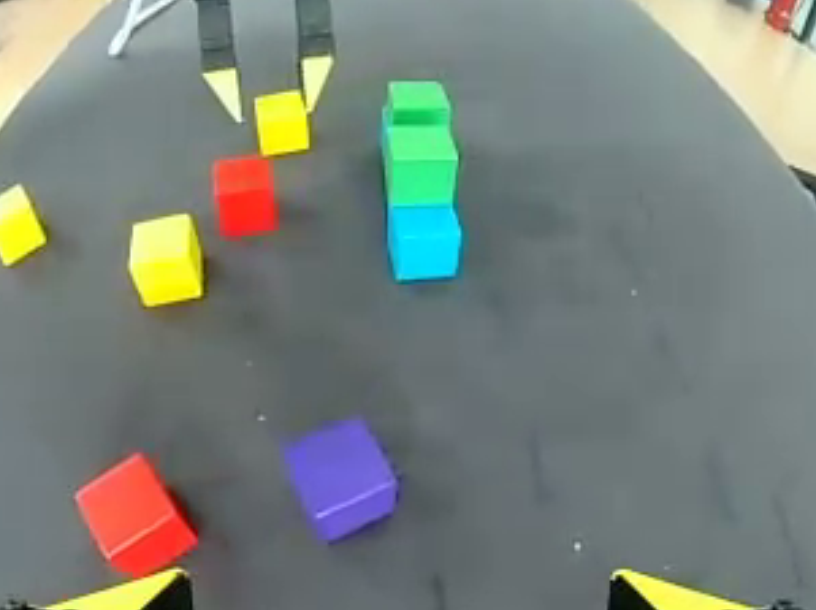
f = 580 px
<question>If air were blown at the end yellow cube seen at (9, 215) from the photo's middle outward, which way would the end yellow cube seen at (9, 215) be pushed, right or left?</question>
<answer>Left.</answer>
<question>If this photo were rotated 90 degrees clockwise, would the red cube seen at (136, 521) end up above or below the end yellow cube seen at (9, 215)?</question>
<answer>Below.</answer>
<question>From the camera's view, the red cube seen at (136, 521) is on which side of the purple cube seen at (340, 473): left or right?</question>
<answer>Left.</answer>
